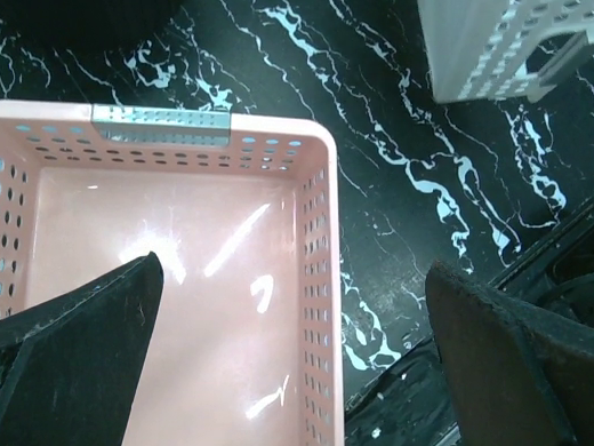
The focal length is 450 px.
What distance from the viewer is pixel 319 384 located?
0.283 m

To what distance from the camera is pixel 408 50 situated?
1.427 feet

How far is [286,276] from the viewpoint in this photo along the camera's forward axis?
13.51 inches

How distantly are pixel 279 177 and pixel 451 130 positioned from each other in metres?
0.191

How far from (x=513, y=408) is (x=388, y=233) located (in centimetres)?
31.4

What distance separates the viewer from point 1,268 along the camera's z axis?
11.04 inches

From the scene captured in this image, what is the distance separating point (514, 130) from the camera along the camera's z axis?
442 millimetres

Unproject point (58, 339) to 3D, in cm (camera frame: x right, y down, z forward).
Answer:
(-4.7, 2.3, 8.8)

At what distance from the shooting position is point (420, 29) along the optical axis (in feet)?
1.451

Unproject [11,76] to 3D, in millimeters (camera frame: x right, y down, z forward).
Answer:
(-236, -121, 363)

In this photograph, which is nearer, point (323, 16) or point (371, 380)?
point (371, 380)

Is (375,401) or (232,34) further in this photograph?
(232,34)

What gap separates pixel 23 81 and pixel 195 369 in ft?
0.897

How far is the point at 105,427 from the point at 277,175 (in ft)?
0.825

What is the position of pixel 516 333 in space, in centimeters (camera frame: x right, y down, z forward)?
(4.3, 2.2, 8.8)

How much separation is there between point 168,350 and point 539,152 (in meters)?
0.391

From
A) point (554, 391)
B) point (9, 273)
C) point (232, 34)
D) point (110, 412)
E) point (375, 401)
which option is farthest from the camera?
point (232, 34)

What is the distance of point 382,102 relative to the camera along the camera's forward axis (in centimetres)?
42.0

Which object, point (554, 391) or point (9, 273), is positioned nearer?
point (554, 391)

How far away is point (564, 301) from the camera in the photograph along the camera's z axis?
1.359ft

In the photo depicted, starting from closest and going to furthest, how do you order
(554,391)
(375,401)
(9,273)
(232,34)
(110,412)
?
1. (554,391)
2. (110,412)
3. (9,273)
4. (375,401)
5. (232,34)

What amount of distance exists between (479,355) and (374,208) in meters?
0.299

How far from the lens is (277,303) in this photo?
0.339 meters
